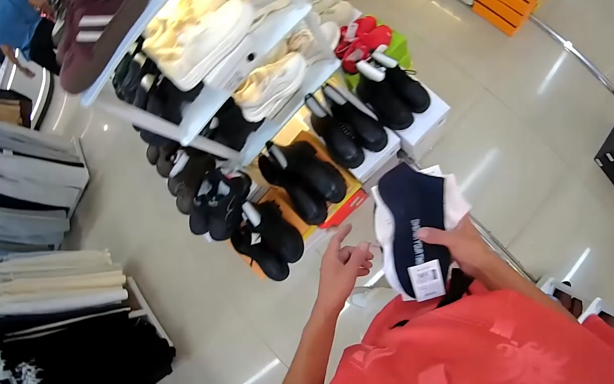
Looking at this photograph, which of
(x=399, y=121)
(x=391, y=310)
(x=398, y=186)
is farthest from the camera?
(x=399, y=121)

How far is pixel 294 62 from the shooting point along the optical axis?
35.34 inches

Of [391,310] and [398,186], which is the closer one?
[398,186]

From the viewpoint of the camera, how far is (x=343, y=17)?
1.06 metres

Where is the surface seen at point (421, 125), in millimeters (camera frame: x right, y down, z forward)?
(398, -231, 1016)

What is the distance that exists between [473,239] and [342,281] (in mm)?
206

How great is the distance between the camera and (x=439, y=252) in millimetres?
420

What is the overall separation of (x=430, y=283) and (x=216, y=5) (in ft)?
2.52

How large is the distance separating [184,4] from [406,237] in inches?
27.82

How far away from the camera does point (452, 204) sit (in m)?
0.42

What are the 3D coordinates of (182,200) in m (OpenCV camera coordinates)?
(-0.472, 0.038, 1.109)

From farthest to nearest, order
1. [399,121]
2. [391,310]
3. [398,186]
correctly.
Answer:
1. [399,121]
2. [391,310]
3. [398,186]

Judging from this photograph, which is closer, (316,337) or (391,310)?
(316,337)

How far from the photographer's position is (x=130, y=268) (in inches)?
77.00

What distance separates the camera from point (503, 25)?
1246mm

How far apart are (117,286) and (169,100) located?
5.148 feet

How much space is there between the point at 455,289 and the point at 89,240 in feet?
7.83

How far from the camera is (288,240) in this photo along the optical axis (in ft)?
3.52

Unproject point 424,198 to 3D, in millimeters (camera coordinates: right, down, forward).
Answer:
(168, 11, 425)

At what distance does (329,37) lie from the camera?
3.230 feet

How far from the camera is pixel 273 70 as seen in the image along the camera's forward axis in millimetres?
870

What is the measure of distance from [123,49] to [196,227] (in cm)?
71.1
